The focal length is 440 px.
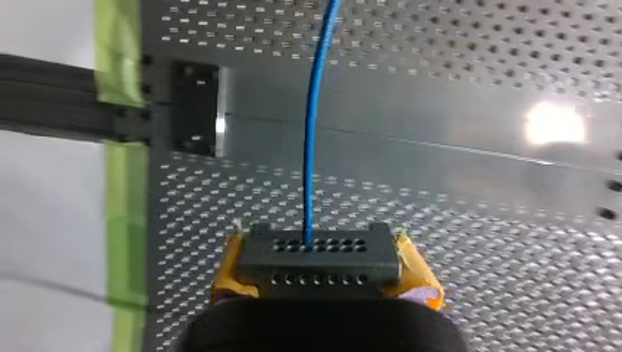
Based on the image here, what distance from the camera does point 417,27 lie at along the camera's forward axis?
0.434m

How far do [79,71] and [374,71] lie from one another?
0.323 metres

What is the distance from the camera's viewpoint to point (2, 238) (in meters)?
0.564

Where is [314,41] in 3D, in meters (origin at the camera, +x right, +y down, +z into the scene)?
(0.002, -0.149, 0.450)

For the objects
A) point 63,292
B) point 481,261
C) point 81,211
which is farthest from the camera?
point 63,292

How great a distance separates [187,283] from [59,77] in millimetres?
278

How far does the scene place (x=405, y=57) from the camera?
44.3 cm

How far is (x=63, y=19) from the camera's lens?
18.72 inches

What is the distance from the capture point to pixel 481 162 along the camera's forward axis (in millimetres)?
459

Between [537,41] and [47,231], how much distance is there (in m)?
0.592

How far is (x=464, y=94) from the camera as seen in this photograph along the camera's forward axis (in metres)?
0.444

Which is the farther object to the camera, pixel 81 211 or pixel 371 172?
pixel 81 211

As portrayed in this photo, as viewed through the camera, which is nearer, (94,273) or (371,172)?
(371,172)

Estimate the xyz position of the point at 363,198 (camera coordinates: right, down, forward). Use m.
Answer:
(0.055, 0.011, 0.485)

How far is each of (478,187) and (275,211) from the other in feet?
0.731

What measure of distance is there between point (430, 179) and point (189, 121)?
10.57 inches

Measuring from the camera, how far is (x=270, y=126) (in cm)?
47.9

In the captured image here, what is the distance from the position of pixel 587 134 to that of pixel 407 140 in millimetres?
175

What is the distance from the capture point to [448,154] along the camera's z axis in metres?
0.461

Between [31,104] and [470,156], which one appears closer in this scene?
[470,156]

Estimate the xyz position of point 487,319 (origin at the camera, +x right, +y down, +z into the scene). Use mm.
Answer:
(197, 147, 501)

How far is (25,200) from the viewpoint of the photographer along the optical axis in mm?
545

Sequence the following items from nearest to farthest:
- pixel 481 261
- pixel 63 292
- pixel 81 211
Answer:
pixel 481 261, pixel 81 211, pixel 63 292
